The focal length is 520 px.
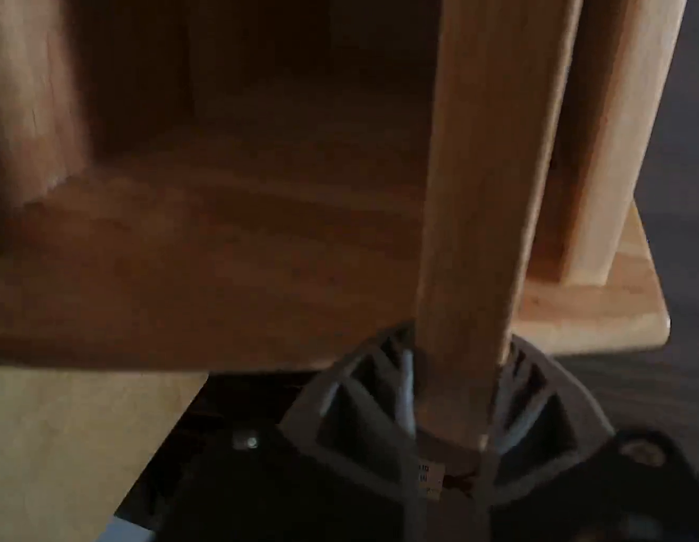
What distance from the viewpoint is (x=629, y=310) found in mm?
142

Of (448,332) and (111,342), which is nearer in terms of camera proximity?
(448,332)

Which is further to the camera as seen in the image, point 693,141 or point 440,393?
point 693,141

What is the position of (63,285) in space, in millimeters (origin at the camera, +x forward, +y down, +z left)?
(147, 5, 79)

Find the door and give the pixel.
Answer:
(494, 43)

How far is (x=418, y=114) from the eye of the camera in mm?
271

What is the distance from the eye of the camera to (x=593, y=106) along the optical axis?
0.380ft

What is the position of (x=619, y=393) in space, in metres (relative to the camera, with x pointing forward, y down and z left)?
(1.192, 0.316, -0.650)

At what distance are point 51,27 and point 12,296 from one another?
3.89 inches

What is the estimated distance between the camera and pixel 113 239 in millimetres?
165

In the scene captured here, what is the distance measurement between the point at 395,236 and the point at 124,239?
8.4cm

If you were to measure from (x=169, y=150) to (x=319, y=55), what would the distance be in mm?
200

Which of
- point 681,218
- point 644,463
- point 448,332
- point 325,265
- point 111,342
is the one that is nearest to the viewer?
point 644,463

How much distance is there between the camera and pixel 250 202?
0.631ft

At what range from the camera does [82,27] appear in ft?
0.621

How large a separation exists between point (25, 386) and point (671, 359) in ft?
3.982

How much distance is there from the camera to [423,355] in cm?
10.8

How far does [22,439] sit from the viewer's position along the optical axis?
427mm
